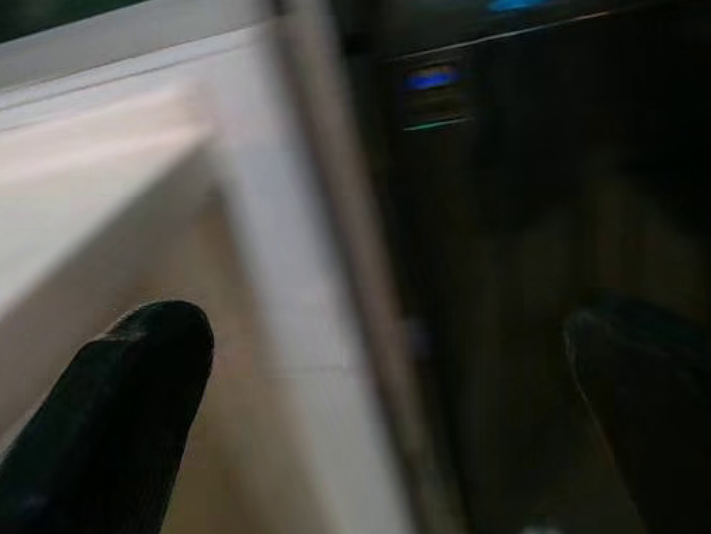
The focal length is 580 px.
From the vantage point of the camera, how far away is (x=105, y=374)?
0.070m

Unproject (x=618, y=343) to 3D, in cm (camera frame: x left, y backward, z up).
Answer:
(-3.8, -8.5, -1.1)

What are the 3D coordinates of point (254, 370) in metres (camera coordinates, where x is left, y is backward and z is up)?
(0.086, -0.489, -0.087)

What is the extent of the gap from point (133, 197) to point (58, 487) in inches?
10.95

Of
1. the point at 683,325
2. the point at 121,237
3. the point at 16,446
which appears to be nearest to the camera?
the point at 16,446

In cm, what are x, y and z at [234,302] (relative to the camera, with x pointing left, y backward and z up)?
(9.1, -43.1, -2.6)

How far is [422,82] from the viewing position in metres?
0.532

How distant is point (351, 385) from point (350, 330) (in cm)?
5.3

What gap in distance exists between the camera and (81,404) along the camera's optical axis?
65mm

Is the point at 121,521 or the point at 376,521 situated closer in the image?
the point at 121,521

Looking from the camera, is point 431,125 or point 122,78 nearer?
point 122,78

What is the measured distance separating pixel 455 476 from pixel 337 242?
0.464 meters

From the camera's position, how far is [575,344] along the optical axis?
99 mm

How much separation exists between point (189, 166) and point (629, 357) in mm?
328

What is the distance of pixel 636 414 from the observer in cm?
8.3

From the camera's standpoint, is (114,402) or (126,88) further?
(126,88)

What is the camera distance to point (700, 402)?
0.223ft

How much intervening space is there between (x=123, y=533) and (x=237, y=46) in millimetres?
381

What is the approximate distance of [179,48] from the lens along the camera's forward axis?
0.405 m

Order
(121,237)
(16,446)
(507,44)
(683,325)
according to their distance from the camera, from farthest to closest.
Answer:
1. (507,44)
2. (121,237)
3. (683,325)
4. (16,446)

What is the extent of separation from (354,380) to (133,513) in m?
0.439

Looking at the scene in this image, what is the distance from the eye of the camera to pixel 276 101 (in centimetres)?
40.2

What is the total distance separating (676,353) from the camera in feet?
0.243
